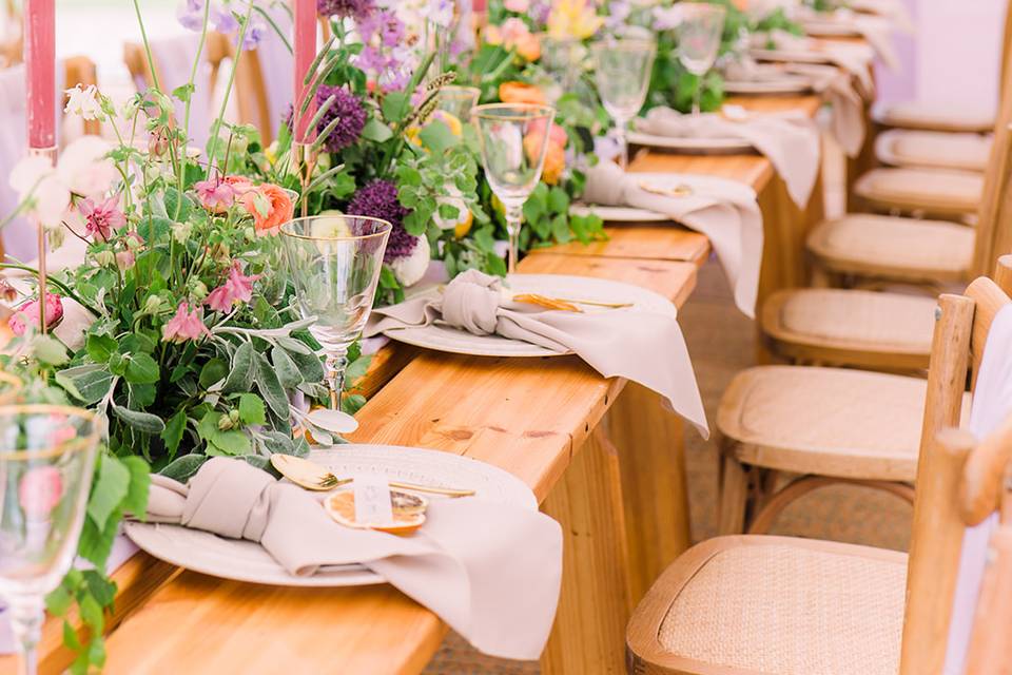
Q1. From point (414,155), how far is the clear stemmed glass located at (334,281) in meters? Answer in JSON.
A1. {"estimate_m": 0.47}

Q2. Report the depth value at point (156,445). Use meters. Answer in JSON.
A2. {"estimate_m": 1.58}

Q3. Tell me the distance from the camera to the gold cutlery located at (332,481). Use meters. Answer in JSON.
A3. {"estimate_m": 1.52}

